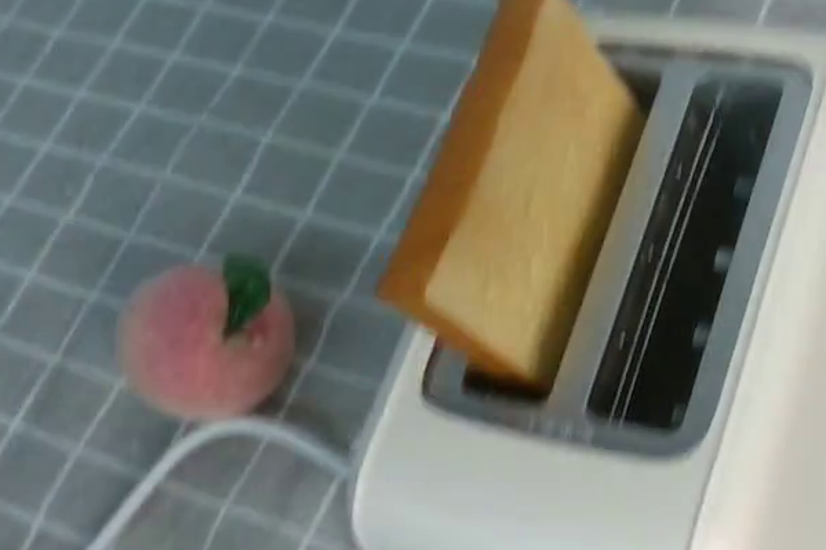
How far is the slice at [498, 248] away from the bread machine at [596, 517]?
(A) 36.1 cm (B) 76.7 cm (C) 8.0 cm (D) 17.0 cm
(C)
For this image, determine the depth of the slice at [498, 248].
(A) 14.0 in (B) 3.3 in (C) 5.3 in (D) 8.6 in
(A)
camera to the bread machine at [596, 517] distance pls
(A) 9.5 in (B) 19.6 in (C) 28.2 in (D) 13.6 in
(D)
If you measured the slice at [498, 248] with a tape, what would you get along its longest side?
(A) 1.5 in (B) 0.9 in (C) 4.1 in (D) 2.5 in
(C)
